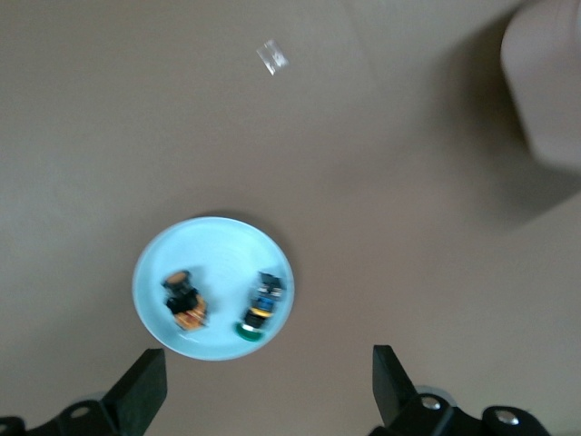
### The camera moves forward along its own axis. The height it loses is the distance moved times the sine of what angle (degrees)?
74

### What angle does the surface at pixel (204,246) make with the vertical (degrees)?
88

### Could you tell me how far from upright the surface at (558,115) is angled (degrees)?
14

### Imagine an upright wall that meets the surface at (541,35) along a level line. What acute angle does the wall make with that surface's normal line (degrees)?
77

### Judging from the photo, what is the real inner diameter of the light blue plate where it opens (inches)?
7

